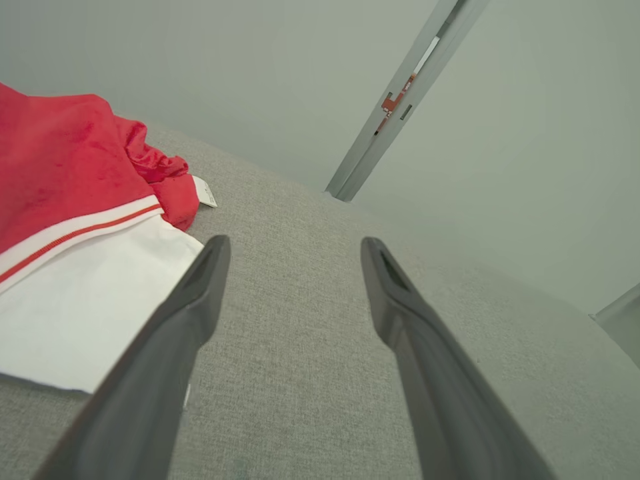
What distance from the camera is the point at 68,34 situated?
0.553 m

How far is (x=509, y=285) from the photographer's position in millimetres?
560

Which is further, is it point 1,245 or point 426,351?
point 1,245

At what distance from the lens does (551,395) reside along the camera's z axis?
36.4 cm

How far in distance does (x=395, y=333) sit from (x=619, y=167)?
3.409ft

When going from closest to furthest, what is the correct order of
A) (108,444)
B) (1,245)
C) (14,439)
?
(108,444) < (14,439) < (1,245)

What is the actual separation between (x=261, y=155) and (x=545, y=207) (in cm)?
73.1

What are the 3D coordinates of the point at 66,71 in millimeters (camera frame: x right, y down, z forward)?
(-519, -347, 592)

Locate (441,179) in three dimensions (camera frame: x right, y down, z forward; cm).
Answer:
(28.9, -14.6, 81.2)

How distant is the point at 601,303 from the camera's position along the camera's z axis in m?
1.119

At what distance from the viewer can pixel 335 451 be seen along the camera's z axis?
0.203 m

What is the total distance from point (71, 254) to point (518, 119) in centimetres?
84.9

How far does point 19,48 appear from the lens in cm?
55.5

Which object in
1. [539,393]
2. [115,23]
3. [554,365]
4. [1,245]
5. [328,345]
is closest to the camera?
[1,245]

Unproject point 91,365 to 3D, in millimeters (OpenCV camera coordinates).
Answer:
(-117, 65, 155)

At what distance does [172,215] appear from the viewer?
24.5 centimetres

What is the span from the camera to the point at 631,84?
706 millimetres

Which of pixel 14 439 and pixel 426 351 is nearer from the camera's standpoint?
pixel 426 351

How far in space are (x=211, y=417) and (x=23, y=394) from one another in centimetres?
9.5

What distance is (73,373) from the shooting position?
148 mm

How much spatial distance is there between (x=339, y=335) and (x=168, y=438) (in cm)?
21.5

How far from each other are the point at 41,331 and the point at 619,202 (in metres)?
1.176
